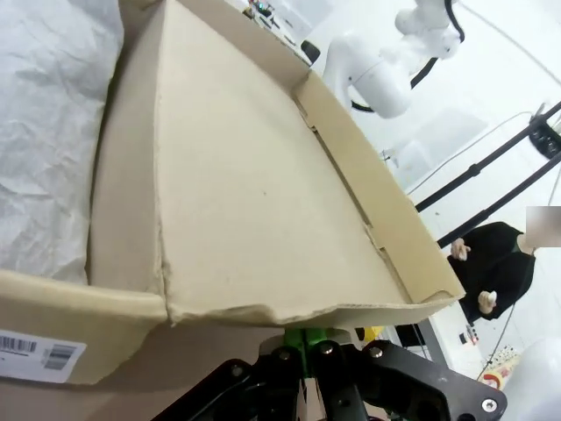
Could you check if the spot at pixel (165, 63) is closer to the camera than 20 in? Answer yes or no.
Yes.
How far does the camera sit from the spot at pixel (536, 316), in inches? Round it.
Roughly 60 in.
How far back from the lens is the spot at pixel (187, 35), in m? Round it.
Roughly 0.22 m.
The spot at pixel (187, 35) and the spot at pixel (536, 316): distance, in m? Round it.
Roughly 2.26 m.
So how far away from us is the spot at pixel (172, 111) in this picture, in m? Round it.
Roughly 0.15 m.
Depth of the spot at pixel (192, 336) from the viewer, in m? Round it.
Roughly 0.22 m.
